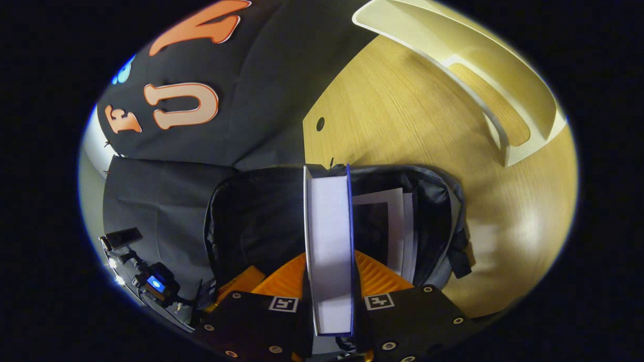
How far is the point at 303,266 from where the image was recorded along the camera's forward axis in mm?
113

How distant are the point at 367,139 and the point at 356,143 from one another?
39mm

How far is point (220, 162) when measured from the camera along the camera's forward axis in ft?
2.904

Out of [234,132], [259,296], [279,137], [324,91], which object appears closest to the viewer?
[259,296]

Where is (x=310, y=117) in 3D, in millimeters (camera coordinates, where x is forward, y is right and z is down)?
(655, -50, -298)

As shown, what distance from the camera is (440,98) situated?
18.9 centimetres

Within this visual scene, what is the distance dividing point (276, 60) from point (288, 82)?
11.6 cm

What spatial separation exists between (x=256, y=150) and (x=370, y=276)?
908 mm

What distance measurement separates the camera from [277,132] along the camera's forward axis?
75.6 cm

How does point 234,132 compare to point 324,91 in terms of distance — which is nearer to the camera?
point 324,91

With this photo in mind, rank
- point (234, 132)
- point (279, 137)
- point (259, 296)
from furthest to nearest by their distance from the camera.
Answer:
point (279, 137), point (234, 132), point (259, 296)

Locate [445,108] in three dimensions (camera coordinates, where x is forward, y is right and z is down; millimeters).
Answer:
(187, 191, -129)

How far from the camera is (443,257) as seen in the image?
156 mm

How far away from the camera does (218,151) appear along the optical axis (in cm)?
76.6

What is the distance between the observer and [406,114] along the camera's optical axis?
0.257m

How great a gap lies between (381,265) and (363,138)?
320 mm

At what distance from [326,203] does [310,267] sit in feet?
0.187

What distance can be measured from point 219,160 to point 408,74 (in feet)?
3.295

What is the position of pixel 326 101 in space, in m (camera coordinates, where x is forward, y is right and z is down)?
(0.532, 0.015, -0.316)

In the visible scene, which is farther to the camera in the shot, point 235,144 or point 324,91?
point 235,144

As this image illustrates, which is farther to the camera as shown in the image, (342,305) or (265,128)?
(265,128)

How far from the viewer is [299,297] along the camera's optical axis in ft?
0.231

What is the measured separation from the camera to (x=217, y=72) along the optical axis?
335 millimetres
